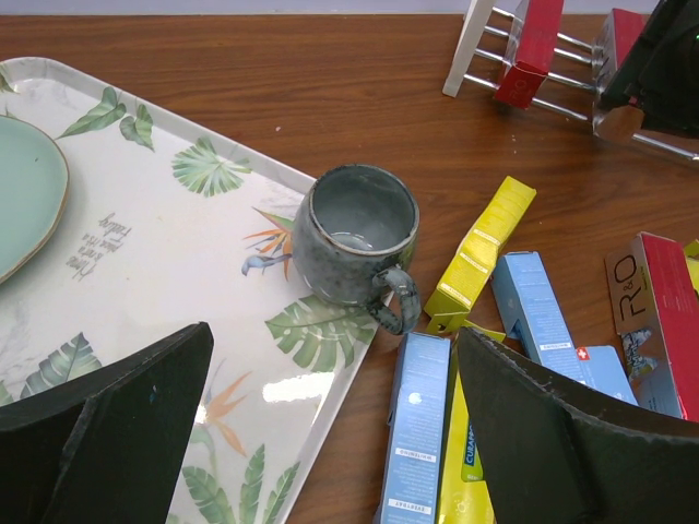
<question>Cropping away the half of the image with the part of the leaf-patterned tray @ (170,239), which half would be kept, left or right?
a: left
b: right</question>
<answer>b</answer>
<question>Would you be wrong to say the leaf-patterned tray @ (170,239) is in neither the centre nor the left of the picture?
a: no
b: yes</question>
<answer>b</answer>
